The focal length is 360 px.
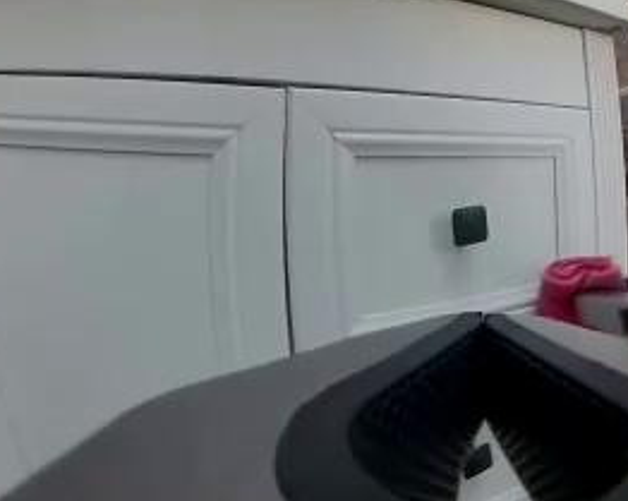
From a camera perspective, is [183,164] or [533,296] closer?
[183,164]

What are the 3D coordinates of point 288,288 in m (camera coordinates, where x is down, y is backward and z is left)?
(0.028, -0.285, 0.018)

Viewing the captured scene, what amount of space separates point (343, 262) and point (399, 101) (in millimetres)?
133

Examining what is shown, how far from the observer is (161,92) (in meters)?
0.258

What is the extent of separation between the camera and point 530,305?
301mm

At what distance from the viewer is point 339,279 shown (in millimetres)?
286

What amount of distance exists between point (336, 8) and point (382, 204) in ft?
0.536

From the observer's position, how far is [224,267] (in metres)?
0.280

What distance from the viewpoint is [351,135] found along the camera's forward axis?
0.269m

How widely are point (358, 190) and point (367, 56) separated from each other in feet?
0.354

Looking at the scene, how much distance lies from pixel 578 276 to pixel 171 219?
32.3cm

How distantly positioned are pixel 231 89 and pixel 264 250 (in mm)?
117

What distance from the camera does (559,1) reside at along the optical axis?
22.4 centimetres

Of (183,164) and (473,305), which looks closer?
(183,164)

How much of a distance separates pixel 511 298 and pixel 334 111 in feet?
0.735

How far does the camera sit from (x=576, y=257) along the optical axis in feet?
0.922

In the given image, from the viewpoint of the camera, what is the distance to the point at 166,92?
0.258 m

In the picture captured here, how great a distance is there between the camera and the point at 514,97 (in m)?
0.269

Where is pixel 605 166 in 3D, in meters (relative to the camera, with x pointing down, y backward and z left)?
(-0.071, -0.280, -0.289)

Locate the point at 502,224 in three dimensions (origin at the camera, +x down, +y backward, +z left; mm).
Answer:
(-17, -289, -160)
